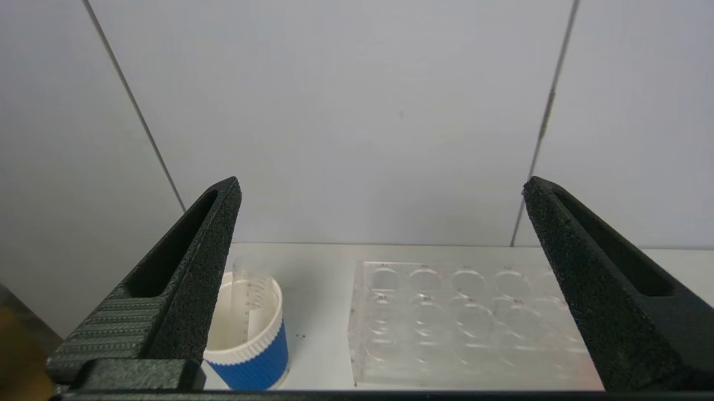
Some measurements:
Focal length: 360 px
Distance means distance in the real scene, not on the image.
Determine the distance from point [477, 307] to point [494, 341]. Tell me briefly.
The straight-line distance between point [477, 307] and point [494, 341] is 3.3cm.
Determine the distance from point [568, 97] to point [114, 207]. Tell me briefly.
The straight-line distance between point [568, 97] and point [114, 207] is 54.8cm.
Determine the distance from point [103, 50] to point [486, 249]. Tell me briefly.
The straight-line distance between point [103, 50] and point [486, 249] is 45.7cm.
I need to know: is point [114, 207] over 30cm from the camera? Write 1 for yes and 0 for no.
1
